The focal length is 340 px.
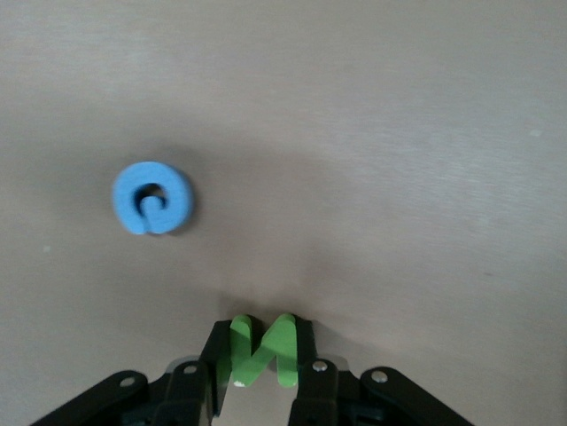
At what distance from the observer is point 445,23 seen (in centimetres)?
14.0

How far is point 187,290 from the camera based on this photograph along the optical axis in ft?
0.523

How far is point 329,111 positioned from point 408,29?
0.046 metres

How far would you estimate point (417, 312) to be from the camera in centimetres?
15.7

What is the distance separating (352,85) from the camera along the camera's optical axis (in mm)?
144

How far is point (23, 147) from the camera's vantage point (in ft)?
0.503

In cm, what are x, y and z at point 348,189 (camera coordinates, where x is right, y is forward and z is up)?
(2.8, 15.0, 1.1)

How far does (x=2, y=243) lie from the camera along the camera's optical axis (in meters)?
0.160

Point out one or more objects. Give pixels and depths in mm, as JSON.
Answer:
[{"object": "green letter", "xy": [280, 339], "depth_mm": 145}]

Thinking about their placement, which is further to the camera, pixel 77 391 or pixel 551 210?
pixel 77 391

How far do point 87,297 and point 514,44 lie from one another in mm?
219

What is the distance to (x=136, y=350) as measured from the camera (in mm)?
164

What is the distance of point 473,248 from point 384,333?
5.6 cm

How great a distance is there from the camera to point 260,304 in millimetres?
159

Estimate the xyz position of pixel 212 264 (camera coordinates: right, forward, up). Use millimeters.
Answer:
(-34, 157, -23)

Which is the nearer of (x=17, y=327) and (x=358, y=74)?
(x=358, y=74)

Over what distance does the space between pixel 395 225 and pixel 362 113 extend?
5.1 cm
